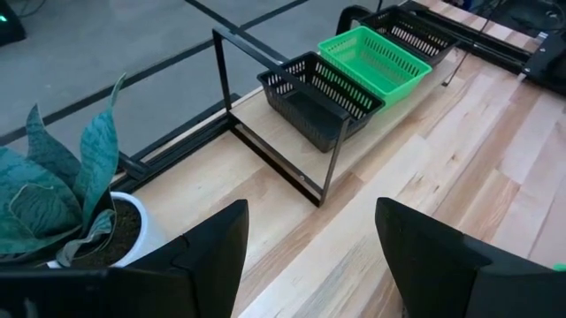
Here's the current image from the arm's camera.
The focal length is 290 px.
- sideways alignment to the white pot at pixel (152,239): Left 15.9 centimeters.
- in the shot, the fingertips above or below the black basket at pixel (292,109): Below.
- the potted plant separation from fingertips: 24.4 centimeters.
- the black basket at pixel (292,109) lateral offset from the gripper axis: Left 0.2 centimeters.
